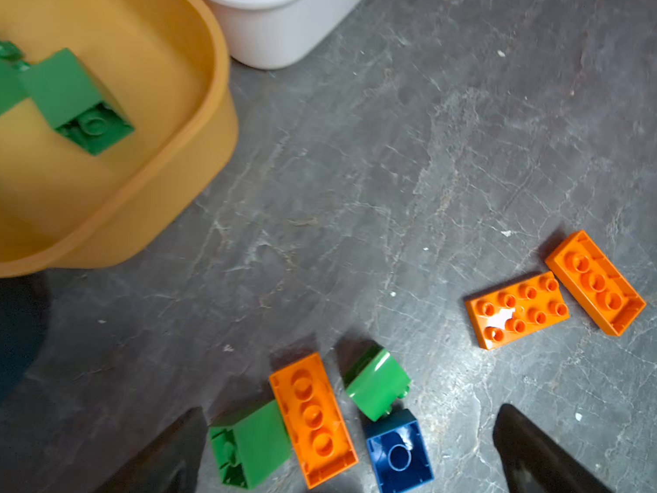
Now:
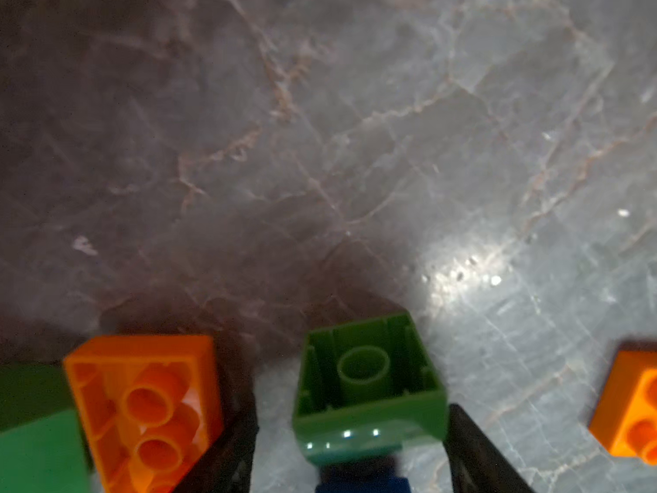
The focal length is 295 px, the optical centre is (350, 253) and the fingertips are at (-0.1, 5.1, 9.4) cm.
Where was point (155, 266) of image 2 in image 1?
[257, 345]
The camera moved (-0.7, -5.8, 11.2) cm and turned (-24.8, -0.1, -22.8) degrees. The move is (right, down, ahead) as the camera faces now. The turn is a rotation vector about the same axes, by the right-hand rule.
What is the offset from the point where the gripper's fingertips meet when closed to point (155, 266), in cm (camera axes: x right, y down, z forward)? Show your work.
Match in image 1: (257, 345)
Lens distortion: small
With the camera's turn undone = (257, 345) rotated by (24.8, 0.1, 22.8) degrees = (256, 175)
Parallax in x = 256 - 155 = 101 px
Pixels from centre = 256 - 350 = -94 px
Depth = (focal length * move right - pixels from centre * move ahead) / parallax = (295 * (-0.7) - (-94) * 11.2) / 101 = (-206.5 - (-1052.8)) / 101 = 846.3 / 101 = 8.4 cm
Right of the camera = (x - centre x) * depth / focal length = (155 - 350) * 8.4 / 295 = -5.6 cm
Down from the camera = (y - centre y) * depth / focal length = (266 - 253) * 8.4 / 295 = 0.4 cm
Offset = (right, down, depth) - fingertips = (-5.6, 0.4, 8.4) - (-0.1, 5.1, 9.4) = (-5.5, -4.7, -1.0) cm
Between the fingers? no
